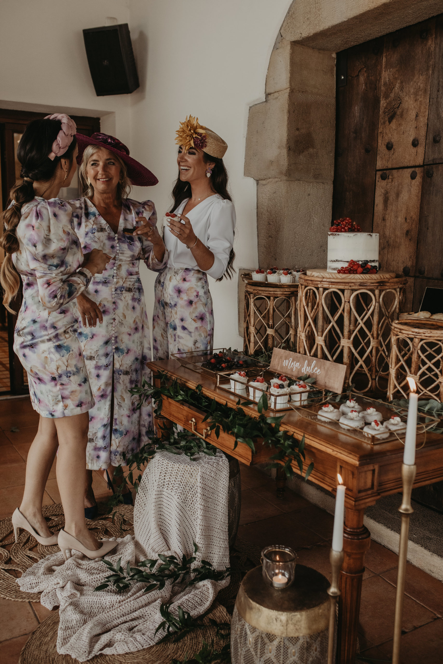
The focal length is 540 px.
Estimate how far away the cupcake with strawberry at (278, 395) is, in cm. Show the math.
Opposite edges: (275, 386), (275, 409)
Real span ≈ 7.1 cm
Span in the image = 409 − 386 = 23 px
Distance = focal length × real span ÷ span in the image = 540 × 7.1 ÷ 23 = 166.7 cm
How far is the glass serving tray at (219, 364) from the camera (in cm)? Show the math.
Opposite edges: (180, 363), (269, 364)
Real span ≈ 35.9 cm
Span in the image = √((269 − 180)² + (364 − 363)²) = 89 px
Distance = focal length × real span ÷ span in the image = 540 × 35.9 ÷ 89 = 217.8 cm
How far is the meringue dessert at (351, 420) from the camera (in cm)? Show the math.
Opposite edges: (338, 421), (364, 421)
Real span ≈ 7.1 cm
Span in the image = 364 − 338 = 26 px
Distance = focal length × real span ÷ span in the image = 540 × 7.1 ÷ 26 = 147.5 cm
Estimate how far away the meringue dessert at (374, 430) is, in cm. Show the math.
Opposite edges: (364, 426), (389, 435)
Real span ≈ 6.9 cm
Span in the image = √((389 − 364)² + (435 − 426)²) = 27 px
Distance = focal length × real span ÷ span in the image = 540 × 6.9 ÷ 27 = 138.0 cm
